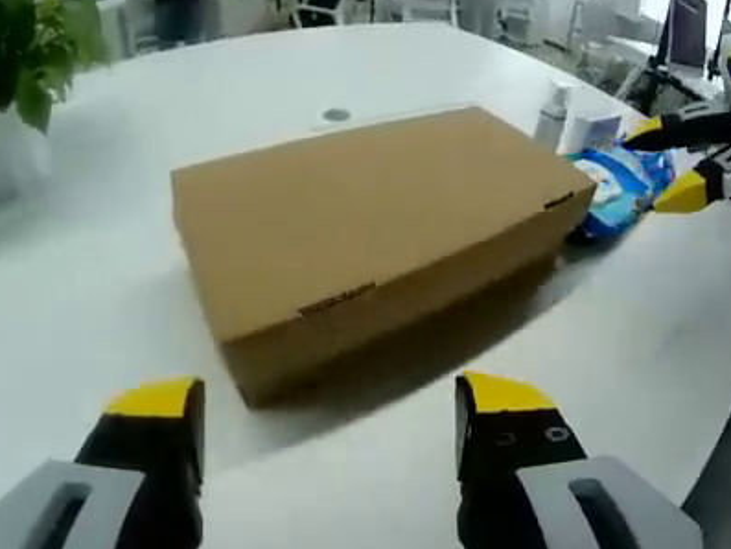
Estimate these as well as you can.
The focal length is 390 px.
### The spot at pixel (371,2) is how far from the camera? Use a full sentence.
The distance between the camera and the spot at pixel (371,2) comes out to 329.0 cm.

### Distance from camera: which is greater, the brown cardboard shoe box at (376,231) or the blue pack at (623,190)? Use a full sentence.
Of the brown cardboard shoe box at (376,231) and the blue pack at (623,190), the camera is farther from the blue pack.

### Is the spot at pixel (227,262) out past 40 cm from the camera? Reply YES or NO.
NO.

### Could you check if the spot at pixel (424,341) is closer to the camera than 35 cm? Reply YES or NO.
YES.

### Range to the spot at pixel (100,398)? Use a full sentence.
From the lens, the spot at pixel (100,398) is about 21.5 cm away.

